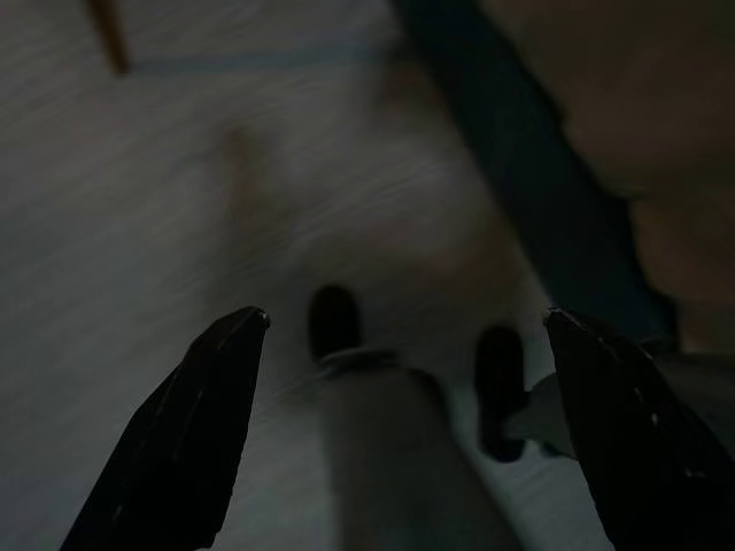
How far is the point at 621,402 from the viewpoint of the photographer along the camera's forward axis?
0.08m

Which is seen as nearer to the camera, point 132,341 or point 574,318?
point 574,318

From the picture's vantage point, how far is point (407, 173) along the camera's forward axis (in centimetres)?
65.0

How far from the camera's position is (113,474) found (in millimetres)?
66

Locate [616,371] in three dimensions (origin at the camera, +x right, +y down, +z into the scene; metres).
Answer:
(0.042, 0.017, 0.081)

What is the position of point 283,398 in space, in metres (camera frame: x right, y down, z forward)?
(-0.115, 0.164, 0.612)

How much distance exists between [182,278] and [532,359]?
48.5 cm

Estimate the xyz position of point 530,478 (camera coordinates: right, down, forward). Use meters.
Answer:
(0.218, 0.281, 0.638)

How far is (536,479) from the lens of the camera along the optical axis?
0.64 meters

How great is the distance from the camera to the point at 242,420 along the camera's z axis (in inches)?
3.78

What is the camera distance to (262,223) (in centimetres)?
63.6

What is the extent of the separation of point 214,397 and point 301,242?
0.56 meters

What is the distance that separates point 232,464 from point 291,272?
1.798 ft

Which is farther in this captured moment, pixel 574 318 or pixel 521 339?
pixel 521 339

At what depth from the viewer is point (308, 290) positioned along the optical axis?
63.0 cm

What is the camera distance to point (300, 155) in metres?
0.64

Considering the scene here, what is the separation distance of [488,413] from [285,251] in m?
0.34

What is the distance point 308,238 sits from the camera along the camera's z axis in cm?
63.0

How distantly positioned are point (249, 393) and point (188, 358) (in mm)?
20

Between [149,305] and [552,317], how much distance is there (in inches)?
22.88
